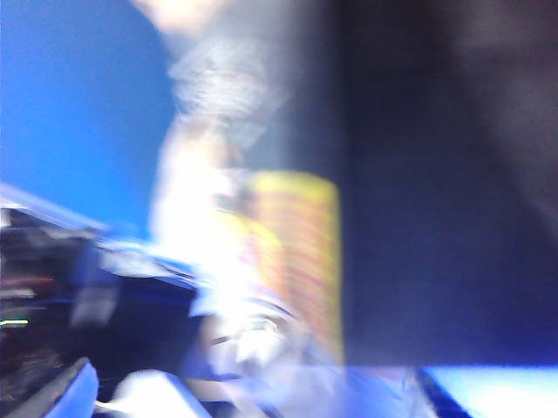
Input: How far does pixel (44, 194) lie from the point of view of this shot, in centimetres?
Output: That's 56.1 centimetres.
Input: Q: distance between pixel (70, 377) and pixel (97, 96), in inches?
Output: I'd say 24.6 inches.
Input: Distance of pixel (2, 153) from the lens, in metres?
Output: The depth is 0.533 metres.
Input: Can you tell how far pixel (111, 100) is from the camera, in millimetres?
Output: Maybe 633 millimetres.
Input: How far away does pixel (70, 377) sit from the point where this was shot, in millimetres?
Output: Around 85 millimetres.
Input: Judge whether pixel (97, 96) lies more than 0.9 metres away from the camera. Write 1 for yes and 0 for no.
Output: 0
